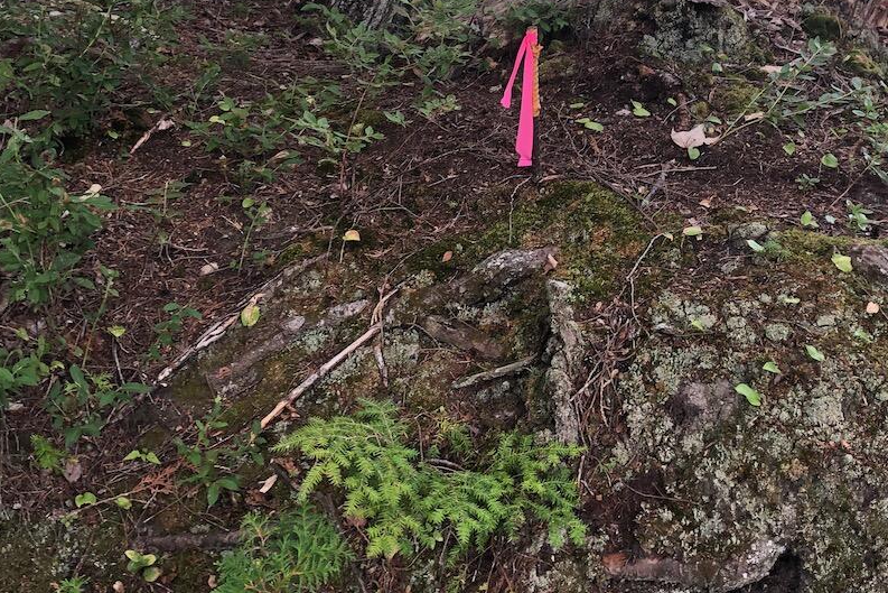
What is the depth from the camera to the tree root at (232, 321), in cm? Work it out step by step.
Opposite edges: (155, 383), (305, 259)
Actual span across the view ≈ 34.4 cm
Span in pixels = sqrt((305 - 155)^2 + (383 - 259)^2) = 195 px
Focal length ≈ 1160 px
Distance = focal length * actual span / span in pixels = 1160 * 34.4 / 195 = 204.6 cm
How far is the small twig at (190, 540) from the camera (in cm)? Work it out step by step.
Opposite edges: (141, 545), (240, 539)
Actual span across the view ≈ 15.9 cm
Span in pixels = sqrt((240 - 141)^2 + (545 - 539)^2) = 99 px
Distance = focal length * actual span / span in pixels = 1160 * 15.9 / 99 = 186.3 cm
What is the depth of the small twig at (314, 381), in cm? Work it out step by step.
Opposite edges: (259, 426), (381, 322)
Actual span across the view ≈ 27.7 cm
Span in pixels = sqrt((381 - 259)^2 + (426 - 322)^2) = 160 px
Distance = focal length * actual span / span in pixels = 1160 * 27.7 / 160 = 200.8 cm
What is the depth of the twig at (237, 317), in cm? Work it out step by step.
Opposite edges: (155, 383), (308, 259)
Actual span across the view ≈ 34.8 cm
Span in pixels = sqrt((308 - 155)^2 + (383 - 259)^2) = 197 px
Distance = focal length * actual span / span in pixels = 1160 * 34.8 / 197 = 204.9 cm
